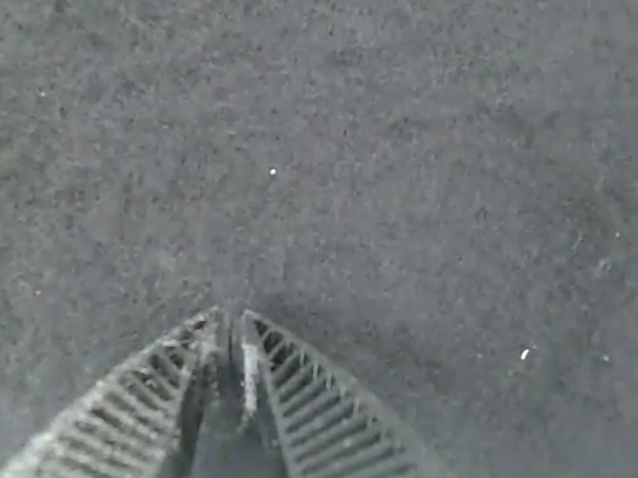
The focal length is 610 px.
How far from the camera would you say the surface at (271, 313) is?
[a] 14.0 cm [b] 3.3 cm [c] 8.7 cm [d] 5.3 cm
a
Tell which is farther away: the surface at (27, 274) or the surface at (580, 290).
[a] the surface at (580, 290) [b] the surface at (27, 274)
a
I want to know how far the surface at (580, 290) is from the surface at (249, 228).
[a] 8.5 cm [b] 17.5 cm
a
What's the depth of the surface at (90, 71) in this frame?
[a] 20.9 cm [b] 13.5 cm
b
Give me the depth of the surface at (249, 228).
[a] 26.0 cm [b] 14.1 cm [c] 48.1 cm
b
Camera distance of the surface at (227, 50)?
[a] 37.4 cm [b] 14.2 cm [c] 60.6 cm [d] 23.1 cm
b
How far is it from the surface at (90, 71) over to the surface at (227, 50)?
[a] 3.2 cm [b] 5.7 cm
a
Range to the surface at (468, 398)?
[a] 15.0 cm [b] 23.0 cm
a
